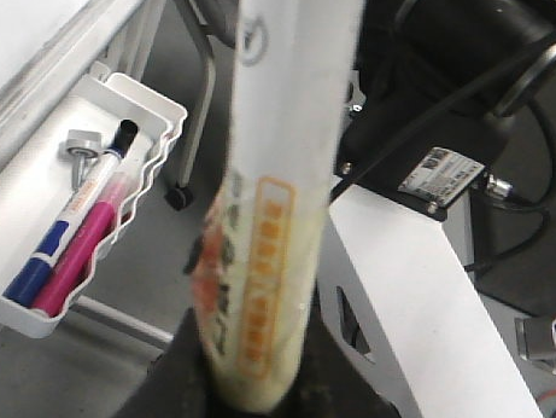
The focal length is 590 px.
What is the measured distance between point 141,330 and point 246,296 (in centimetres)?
105.1

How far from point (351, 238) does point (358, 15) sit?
0.370 m

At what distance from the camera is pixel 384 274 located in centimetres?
43.1

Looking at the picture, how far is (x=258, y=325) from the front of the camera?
0.081 m

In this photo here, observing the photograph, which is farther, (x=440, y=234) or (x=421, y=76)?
(x=440, y=234)

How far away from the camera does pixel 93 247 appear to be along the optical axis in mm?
388

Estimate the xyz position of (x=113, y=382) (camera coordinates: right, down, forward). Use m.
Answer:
(-0.296, 0.311, 1.079)

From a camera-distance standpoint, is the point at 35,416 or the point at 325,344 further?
the point at 35,416

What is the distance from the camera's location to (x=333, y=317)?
456mm

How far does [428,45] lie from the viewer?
377 millimetres

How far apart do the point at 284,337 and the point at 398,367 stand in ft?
1.181

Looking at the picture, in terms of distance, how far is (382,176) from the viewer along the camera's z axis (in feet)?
1.444

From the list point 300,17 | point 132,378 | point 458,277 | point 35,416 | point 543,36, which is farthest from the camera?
point 132,378

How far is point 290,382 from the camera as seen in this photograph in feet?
0.297

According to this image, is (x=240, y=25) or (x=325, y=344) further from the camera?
(x=325, y=344)

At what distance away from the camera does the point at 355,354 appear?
1.481 feet

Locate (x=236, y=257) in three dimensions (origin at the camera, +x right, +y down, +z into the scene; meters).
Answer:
(-0.005, 0.006, 0.077)

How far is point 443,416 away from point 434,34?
25.7cm

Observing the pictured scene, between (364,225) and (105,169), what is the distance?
7.61 inches

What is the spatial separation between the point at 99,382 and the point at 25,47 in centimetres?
93.8

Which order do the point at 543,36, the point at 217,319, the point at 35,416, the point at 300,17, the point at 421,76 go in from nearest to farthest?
the point at 300,17 < the point at 217,319 < the point at 543,36 < the point at 421,76 < the point at 35,416

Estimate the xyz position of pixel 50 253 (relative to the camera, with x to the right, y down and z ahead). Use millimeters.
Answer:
(-142, 27, 368)

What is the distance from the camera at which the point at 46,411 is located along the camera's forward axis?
1006mm
